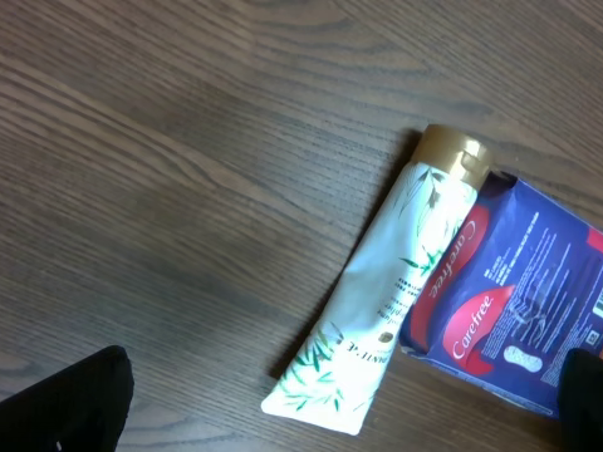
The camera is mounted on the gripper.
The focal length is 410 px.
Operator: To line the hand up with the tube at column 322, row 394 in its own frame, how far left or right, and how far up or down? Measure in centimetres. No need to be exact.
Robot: left: 1 cm, down: 14 cm
